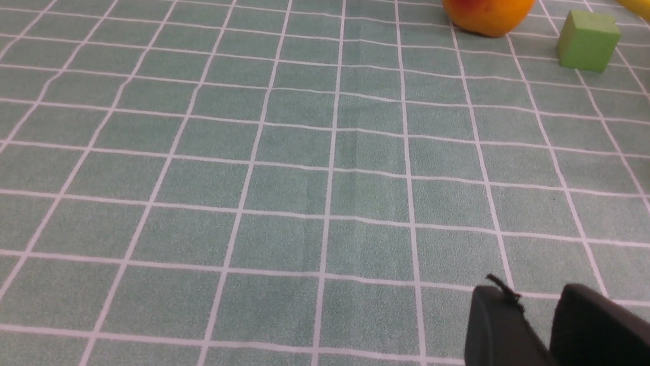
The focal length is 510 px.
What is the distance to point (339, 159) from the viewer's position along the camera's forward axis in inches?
12.75

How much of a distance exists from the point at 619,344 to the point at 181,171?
25.8 centimetres

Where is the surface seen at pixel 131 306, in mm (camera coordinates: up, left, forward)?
(-57, 89, 236)

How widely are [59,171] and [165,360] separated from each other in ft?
0.467

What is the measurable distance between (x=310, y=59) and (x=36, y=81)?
0.644 feet

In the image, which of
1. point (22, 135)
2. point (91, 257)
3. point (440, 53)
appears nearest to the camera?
point (91, 257)

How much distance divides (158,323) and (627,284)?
236mm

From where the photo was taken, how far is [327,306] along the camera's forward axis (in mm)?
243

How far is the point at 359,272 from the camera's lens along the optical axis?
10.22 inches

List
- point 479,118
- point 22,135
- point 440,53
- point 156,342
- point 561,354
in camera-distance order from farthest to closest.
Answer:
point 440,53 > point 479,118 > point 22,135 > point 156,342 > point 561,354

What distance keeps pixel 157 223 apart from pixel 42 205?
0.063 m

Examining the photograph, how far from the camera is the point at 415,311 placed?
0.245 metres

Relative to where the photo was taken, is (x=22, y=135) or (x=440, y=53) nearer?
(x=22, y=135)

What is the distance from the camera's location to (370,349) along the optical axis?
228 millimetres

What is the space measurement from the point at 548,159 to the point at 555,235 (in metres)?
0.071

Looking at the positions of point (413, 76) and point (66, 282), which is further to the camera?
point (413, 76)

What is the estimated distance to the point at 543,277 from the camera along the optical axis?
0.874ft

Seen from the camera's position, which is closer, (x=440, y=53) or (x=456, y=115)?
(x=456, y=115)

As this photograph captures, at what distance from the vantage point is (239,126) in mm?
341

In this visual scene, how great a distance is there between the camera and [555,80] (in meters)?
0.415

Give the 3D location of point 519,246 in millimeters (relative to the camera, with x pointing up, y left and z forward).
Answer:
(-35, -107, 281)

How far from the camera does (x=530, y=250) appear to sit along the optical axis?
27.9 centimetres

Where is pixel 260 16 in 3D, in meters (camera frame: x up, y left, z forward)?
(0.147, 0.057, 0.457)
